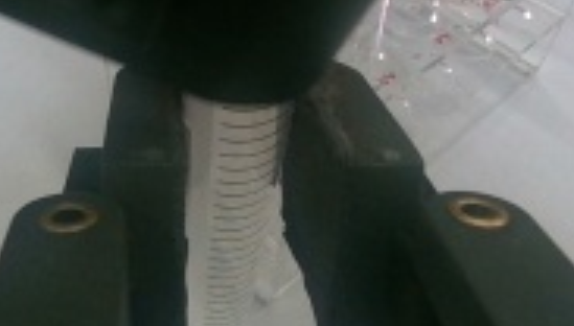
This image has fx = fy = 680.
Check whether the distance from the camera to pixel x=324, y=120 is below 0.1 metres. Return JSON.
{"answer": true}
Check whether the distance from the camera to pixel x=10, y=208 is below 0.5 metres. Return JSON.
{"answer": true}
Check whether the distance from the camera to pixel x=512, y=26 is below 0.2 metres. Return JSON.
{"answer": false}
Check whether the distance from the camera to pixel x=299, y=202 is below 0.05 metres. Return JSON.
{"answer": false}
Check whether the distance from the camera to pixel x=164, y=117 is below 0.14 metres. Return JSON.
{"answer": true}
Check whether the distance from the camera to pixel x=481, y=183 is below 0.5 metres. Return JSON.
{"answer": true}
